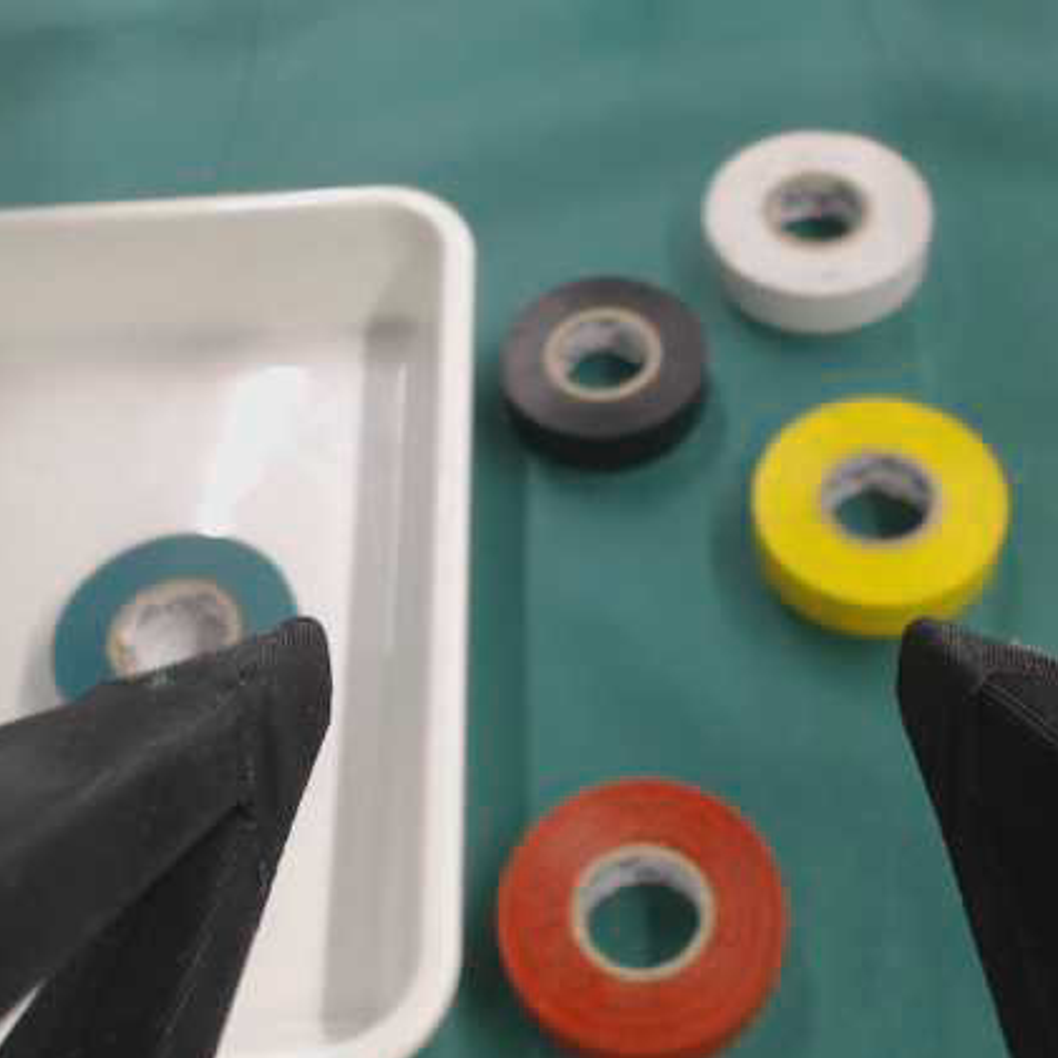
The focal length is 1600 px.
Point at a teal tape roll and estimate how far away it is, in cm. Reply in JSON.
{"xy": [175, 598], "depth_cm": 47.7}
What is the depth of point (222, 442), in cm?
52.8
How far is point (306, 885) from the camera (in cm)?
44.4
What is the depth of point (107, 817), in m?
0.110
